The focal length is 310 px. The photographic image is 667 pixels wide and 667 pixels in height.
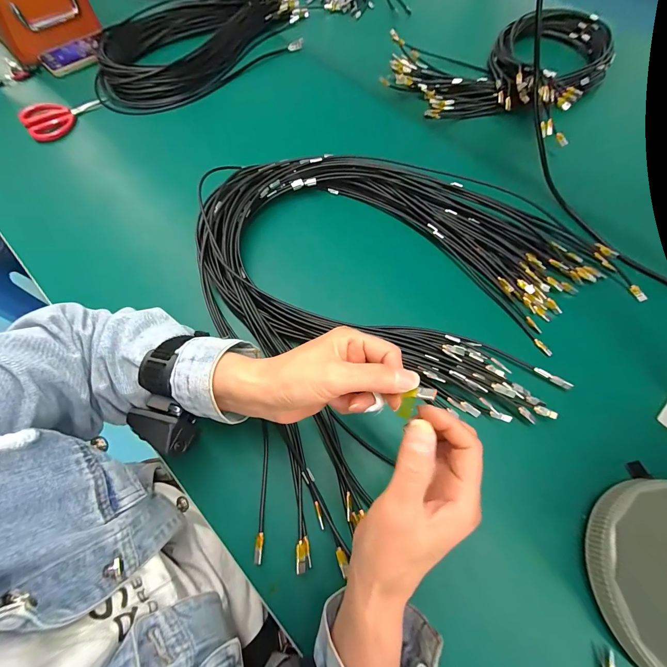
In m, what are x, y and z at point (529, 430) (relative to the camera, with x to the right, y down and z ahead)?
(0.223, 0.110, 0.352)

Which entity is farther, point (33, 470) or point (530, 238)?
point (530, 238)

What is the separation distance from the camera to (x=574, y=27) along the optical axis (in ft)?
2.138

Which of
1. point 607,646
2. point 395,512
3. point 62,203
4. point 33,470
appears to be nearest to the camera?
point 395,512

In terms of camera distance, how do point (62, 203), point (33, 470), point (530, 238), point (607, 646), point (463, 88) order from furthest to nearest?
point (62, 203) → point (463, 88) → point (530, 238) → point (607, 646) → point (33, 470)

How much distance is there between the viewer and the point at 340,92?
62.0cm

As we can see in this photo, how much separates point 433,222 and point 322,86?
1.391 feet

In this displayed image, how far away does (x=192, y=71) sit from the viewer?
0.584 meters

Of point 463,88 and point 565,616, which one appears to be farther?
point 463,88

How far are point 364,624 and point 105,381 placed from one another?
265mm

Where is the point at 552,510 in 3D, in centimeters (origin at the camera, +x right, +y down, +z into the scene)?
(22.7, 18.3, 32.2)

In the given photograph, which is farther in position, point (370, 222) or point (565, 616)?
point (370, 222)

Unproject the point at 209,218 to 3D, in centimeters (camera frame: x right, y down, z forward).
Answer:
(-16.4, -15.3, 41.1)

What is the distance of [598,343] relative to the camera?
0.384 metres

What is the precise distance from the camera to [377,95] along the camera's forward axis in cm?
59.6

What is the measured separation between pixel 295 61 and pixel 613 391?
80.5 centimetres

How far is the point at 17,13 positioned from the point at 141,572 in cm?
94.8

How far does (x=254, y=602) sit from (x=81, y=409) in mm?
275

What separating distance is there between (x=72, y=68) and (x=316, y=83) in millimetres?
480

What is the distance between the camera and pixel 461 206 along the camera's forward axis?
0.431m

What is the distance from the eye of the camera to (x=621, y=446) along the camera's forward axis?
328 mm

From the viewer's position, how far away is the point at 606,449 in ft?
1.076

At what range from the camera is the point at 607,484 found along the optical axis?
0.312 m
